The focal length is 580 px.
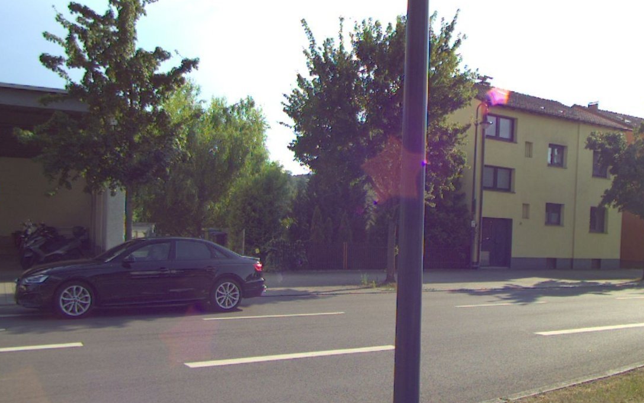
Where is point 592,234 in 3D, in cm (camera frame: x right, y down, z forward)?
(1387, 162, 2994)

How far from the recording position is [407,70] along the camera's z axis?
9.11 ft

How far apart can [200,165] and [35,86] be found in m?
11.5

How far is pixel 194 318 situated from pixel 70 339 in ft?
7.97

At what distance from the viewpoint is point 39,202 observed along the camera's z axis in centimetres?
3372

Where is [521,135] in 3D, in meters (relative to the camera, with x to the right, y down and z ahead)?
(9.24, -2.90, 27.26)

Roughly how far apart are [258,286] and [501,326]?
4.95m

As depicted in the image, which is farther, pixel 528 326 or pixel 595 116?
pixel 595 116

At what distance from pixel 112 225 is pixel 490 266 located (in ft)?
51.5

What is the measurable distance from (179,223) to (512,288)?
17.3 meters

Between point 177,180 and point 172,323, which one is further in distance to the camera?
point 177,180

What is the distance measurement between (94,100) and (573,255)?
2407cm

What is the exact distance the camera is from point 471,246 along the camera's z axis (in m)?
25.5

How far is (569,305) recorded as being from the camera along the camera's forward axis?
41.8ft

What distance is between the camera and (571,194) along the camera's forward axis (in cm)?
2910

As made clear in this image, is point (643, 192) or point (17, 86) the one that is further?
point (643, 192)

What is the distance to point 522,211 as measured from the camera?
2753cm

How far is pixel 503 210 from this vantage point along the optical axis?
26.6m

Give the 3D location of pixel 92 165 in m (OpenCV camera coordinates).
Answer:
(-5.44, -0.79, 13.91)

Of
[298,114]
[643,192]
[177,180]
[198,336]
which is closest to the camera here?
[198,336]

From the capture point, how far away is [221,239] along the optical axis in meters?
24.9

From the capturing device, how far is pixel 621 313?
11710 millimetres

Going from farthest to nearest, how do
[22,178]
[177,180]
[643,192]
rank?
[22,178]
[177,180]
[643,192]
